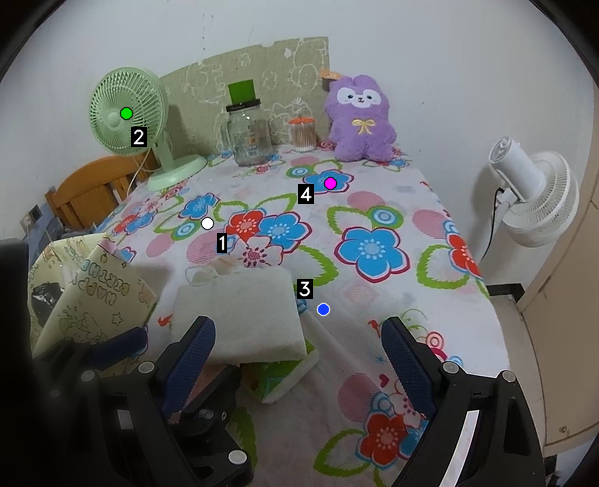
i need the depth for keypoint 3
0.196 m

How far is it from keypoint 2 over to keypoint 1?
0.313 m

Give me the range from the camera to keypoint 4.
0.358 m

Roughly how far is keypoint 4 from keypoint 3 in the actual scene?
0.232 m

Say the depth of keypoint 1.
0.320 m

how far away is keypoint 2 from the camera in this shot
0.293 m

